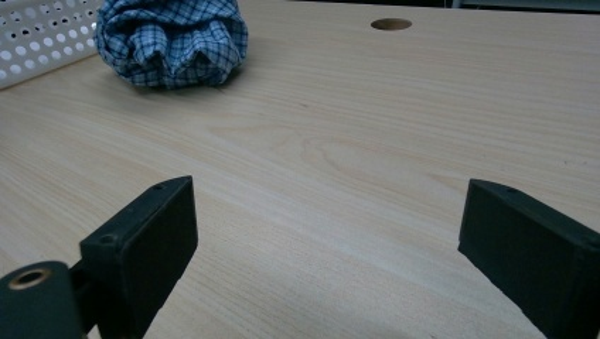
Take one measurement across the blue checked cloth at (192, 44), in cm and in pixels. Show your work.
Physical size: about 13.1 cm
Edges: (96, 44), (246, 44)
Apparent size = 246 - 96 = 150 px
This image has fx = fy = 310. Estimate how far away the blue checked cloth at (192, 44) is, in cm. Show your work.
Distance from the camera = focal length * physical size / apparent size = 310 * 13.1 / 150 = 27.1 cm
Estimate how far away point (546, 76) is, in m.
0.247
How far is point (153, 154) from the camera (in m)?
0.214
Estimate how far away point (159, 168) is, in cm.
20.2
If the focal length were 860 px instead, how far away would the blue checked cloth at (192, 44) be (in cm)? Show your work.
Distance from the camera = focal length * physical size / apparent size = 860 * 13.1 / 150 = 75.1 cm
